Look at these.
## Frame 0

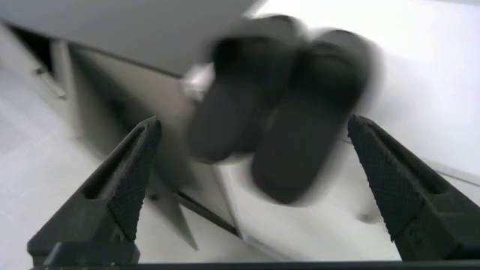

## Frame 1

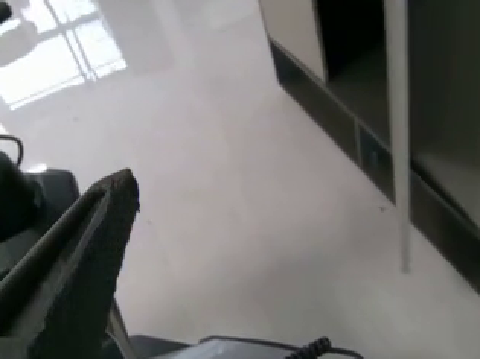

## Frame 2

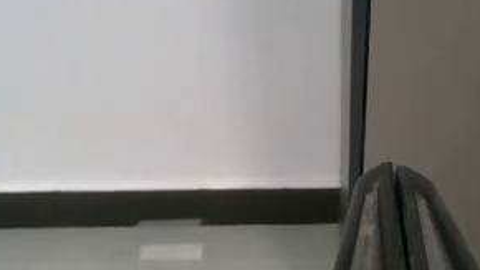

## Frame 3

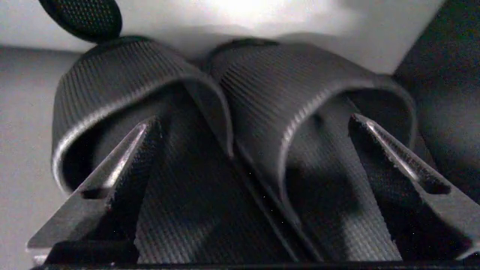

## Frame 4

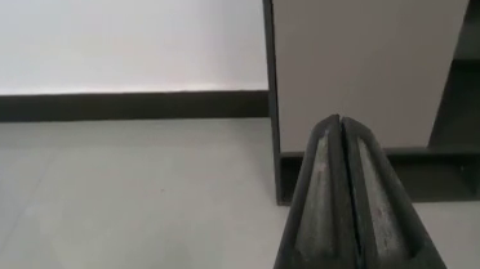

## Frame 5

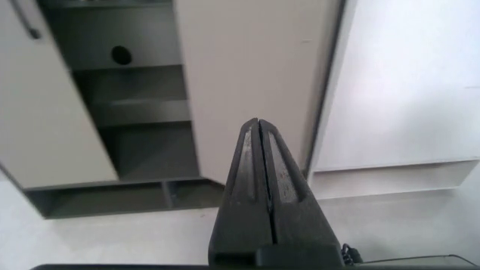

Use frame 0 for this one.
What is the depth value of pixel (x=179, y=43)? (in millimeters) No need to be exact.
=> 374 millimeters
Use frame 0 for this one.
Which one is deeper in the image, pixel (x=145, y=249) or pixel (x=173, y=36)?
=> pixel (x=145, y=249)
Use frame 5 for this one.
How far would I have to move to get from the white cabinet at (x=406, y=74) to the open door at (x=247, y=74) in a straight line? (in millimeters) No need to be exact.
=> 259 millimeters
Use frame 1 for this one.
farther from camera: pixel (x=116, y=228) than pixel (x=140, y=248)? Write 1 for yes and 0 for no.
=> 0
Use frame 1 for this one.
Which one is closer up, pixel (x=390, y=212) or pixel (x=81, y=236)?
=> pixel (x=81, y=236)
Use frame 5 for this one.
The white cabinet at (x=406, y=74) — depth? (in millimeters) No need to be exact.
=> 402 millimeters
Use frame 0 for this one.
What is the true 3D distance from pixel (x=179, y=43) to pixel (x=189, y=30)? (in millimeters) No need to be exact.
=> 27 millimeters
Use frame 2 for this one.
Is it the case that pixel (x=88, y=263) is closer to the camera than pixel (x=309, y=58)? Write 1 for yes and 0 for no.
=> 0
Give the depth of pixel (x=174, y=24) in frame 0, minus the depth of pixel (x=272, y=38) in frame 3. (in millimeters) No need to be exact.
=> 183 millimeters
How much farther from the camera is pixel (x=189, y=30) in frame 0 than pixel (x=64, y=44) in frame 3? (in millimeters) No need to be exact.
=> 171 millimeters
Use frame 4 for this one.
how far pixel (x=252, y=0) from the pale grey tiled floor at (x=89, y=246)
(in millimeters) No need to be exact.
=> 398 millimeters
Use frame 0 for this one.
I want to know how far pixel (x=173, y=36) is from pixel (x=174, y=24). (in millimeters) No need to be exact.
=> 25 millimeters
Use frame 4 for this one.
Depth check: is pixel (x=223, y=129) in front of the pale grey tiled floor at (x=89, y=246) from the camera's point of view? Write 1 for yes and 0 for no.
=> 0
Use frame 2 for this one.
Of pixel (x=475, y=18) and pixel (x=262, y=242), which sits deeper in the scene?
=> pixel (x=262, y=242)
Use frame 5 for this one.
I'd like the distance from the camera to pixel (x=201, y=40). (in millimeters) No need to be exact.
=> 341 millimeters
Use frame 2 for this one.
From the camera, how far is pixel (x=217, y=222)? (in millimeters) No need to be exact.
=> 644 millimeters
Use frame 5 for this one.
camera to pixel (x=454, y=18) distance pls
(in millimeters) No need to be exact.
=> 352 millimeters
